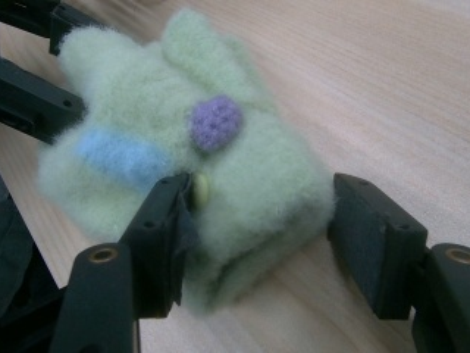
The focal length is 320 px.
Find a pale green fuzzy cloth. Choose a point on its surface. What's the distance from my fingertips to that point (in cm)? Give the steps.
Where the fingertips would meet: pixel (256, 195), depth ≈ 11.2 cm
Pale green fuzzy cloth: pixel (141, 84), depth ≈ 10.6 cm
Ahead = object depth − fingertip depth = 10.6 − 11.2 = -0.6 cm
Right of the fingertips ≈ -3.9 cm
Down from the fingertips ≈ -3.7 cm
Total distance = √(ahead² + right² + down²) = √((-0.6)² + (-3.9)² + (-3.7)²) = 5.4 cm
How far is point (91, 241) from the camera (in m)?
0.145
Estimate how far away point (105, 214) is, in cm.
9.2
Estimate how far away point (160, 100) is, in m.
0.106
